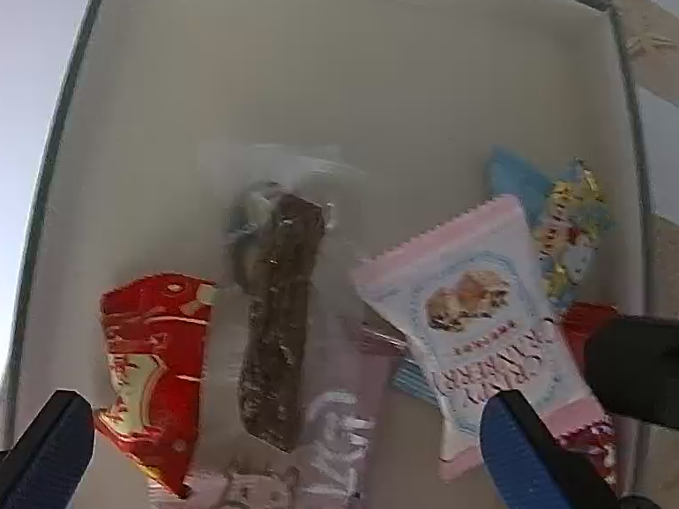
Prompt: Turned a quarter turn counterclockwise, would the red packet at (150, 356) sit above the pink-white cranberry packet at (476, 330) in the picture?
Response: no

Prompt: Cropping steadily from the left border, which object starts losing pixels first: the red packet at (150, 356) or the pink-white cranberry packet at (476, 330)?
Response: the red packet

